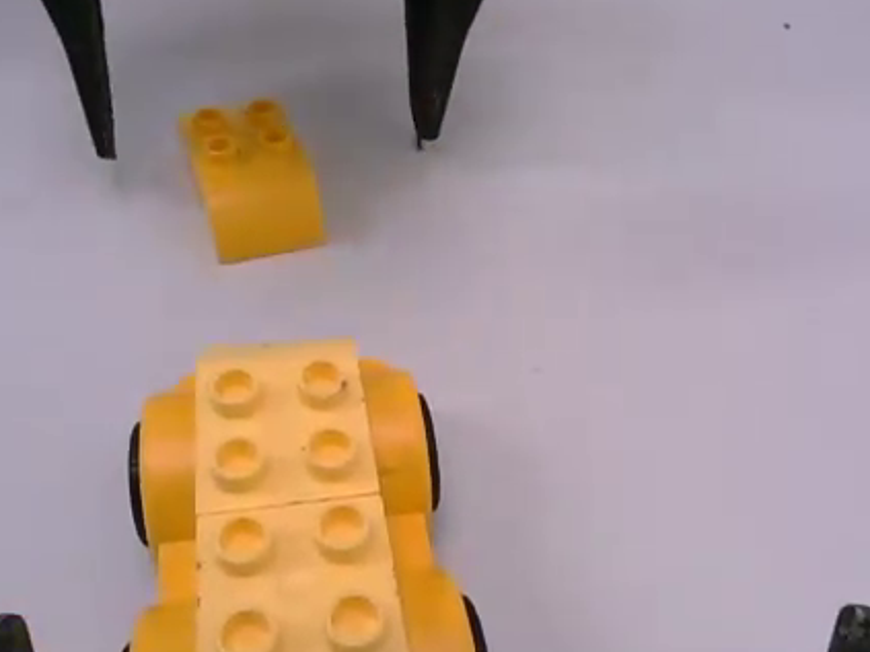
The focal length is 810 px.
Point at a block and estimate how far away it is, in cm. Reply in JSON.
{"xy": [249, 161], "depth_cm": 23.1}
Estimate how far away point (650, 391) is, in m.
0.212
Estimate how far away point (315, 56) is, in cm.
31.5
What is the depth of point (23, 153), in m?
0.263
